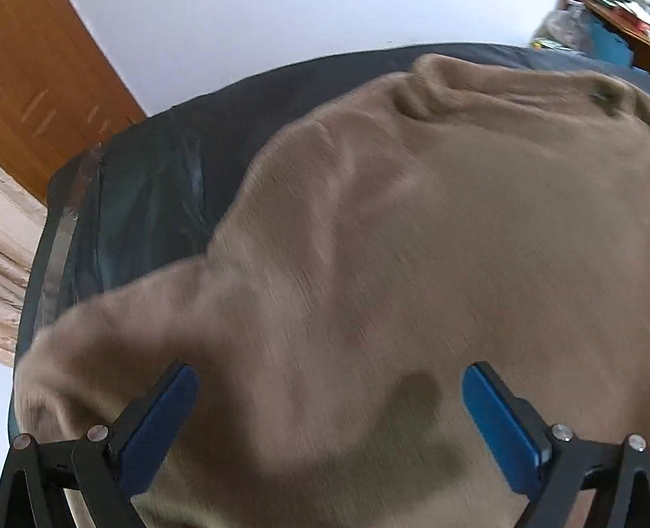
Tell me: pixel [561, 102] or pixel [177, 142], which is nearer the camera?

Comparing pixel [561, 102] with pixel [177, 142], the nearer to the camera is pixel [561, 102].

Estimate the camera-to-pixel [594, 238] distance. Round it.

Pixel [594, 238] sits 0.13 m from the camera.

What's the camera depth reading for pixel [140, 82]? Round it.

The camera sees pixel [140, 82] at a depth of 1.19 m.

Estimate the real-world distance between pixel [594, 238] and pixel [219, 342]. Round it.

Taking depth into account, pixel [594, 238] and pixel [219, 342] are 0.21 m apart.

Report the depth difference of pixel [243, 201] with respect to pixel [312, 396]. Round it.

Subtracting the depth of pixel [312, 396] from that of pixel [243, 201] gives 0.03 m.

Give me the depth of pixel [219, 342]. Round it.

Relative to the camera, pixel [219, 342] sits at a depth of 0.15 m.

